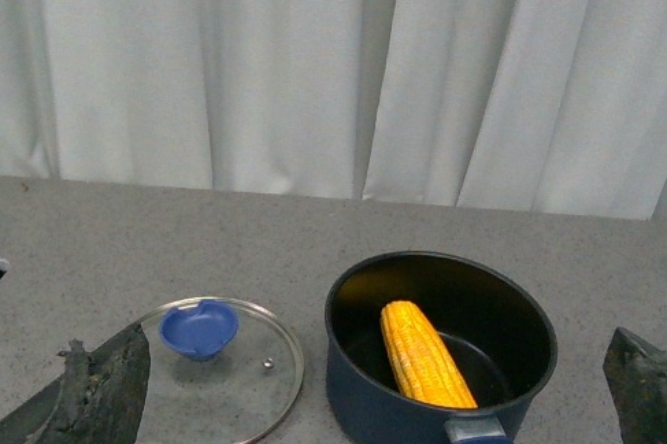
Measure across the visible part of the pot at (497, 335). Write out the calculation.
Real span ≈ 13.7 cm
Edge pixels: (341, 427), (529, 402)
Span in the image = √((529 - 341)² + (427 - 402)²) = 190 px
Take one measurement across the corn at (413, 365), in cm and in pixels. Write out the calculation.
Real span ≈ 4.5 cm
Edge pixels: (395, 376), (445, 348)
Span in the image = √((445 - 395)² + (376 - 348)²) = 57 px
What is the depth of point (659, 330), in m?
0.547
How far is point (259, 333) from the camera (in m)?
0.502
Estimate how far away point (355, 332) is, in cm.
48.4
